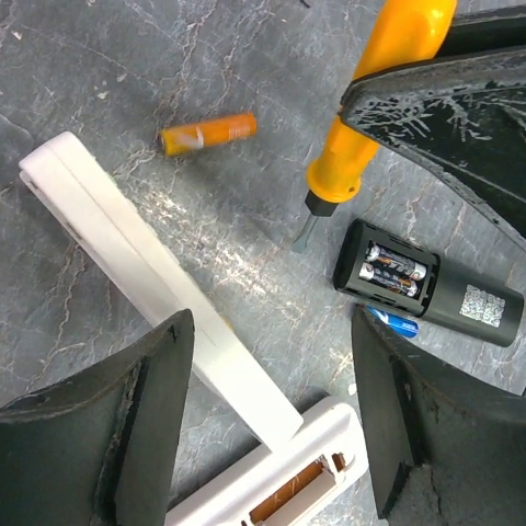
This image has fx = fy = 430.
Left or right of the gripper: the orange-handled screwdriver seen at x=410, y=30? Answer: Right
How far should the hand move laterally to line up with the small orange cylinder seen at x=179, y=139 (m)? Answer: 0.038 meters left
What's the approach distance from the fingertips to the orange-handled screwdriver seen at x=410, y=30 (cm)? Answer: 1.5 centimeters
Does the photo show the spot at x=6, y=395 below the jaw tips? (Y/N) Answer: Y
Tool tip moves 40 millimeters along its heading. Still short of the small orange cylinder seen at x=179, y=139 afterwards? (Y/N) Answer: Y
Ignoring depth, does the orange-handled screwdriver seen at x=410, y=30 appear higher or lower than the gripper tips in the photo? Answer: Higher
